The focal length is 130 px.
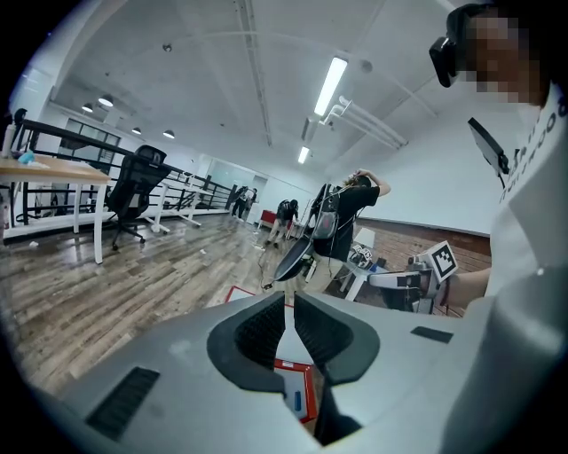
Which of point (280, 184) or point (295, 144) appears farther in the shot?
point (280, 184)

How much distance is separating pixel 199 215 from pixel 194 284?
9.171ft

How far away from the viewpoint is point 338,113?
5.632 ft

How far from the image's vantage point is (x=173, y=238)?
1.652 meters

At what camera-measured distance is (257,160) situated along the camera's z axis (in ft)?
16.001

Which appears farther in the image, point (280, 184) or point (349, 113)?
point (280, 184)

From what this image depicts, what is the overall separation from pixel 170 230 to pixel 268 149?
4.507 meters

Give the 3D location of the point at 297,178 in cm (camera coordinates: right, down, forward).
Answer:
(42.9, -188.8, 505.9)

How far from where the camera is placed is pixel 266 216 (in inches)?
182.97

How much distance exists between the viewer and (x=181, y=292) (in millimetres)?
936

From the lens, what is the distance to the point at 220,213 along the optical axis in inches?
188.14

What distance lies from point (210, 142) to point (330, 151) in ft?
14.905

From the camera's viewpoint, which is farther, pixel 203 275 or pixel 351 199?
pixel 203 275

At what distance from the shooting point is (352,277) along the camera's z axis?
2.205 m

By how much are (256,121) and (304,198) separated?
3200 millimetres

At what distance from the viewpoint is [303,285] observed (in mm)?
2054

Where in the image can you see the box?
(297, 365)

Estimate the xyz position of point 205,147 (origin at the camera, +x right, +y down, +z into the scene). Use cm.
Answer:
(-322.5, -316.5, 442.5)
